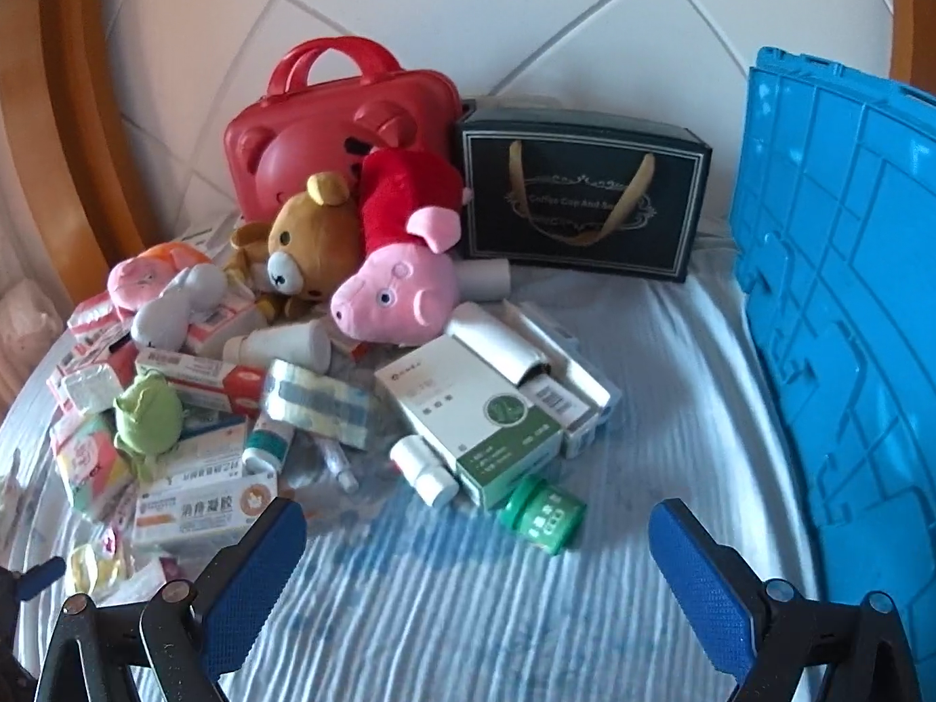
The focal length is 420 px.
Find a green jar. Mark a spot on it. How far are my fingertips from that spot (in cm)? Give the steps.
Where the fingertips would meet: at (480, 495), depth ≈ 12.9 cm
Green jar: at (542, 517), depth ≈ 24.0 cm
Forward = object depth - fingertip depth = 24.0 - 12.9 = 11.1 cm
Right of the fingertips ≈ 3.8 cm
Down from the fingertips ≈ 4.6 cm
Straight-line distance = √(forward² + right² + down²) = √(11.1² + 3.8² + 4.6²) = 12.6 cm
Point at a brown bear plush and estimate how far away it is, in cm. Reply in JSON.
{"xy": [310, 242], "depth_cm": 36.3}
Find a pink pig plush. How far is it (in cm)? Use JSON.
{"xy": [398, 286], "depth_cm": 34.5}
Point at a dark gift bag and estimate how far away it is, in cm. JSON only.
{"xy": [581, 202], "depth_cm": 41.9}
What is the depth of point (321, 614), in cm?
23.2
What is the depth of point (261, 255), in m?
0.405
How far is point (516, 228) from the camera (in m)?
0.456
